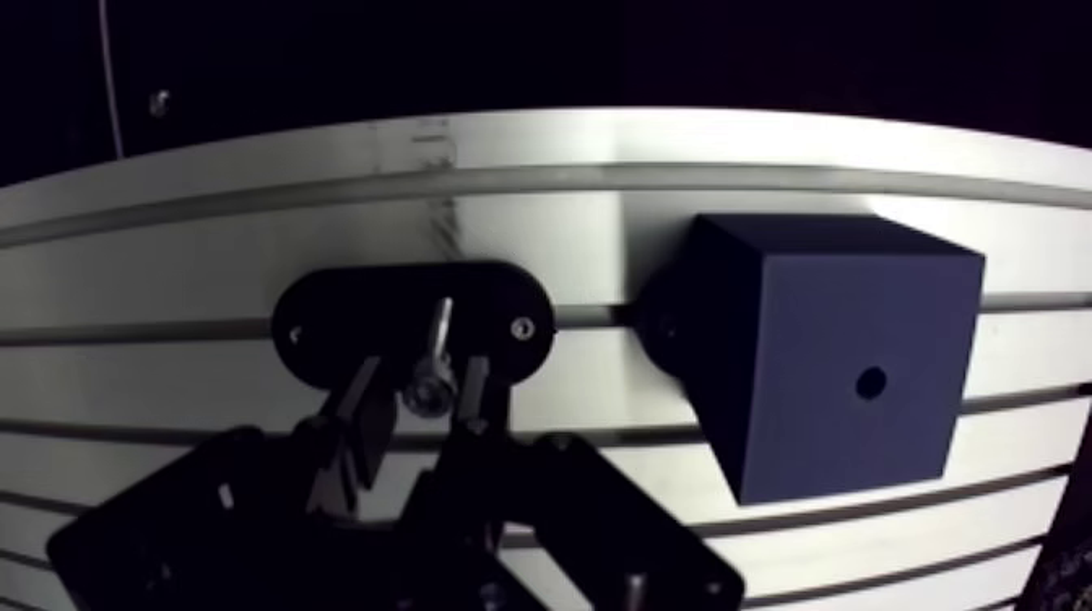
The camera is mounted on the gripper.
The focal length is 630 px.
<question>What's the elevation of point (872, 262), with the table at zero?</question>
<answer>~7.0 centimetres</answer>
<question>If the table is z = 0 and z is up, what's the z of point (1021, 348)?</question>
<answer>~0.0 centimetres</answer>
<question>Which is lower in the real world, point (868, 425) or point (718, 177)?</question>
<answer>Point (718, 177)</answer>
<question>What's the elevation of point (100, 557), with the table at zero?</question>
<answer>~14.3 centimetres</answer>
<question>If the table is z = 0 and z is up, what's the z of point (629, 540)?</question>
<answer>~12.9 centimetres</answer>
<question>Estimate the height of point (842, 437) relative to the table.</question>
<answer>~7.0 centimetres</answer>
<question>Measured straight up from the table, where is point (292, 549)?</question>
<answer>~14.1 centimetres</answer>
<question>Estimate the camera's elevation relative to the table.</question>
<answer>~21.5 centimetres</answer>
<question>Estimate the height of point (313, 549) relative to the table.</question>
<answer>~14.0 centimetres</answer>
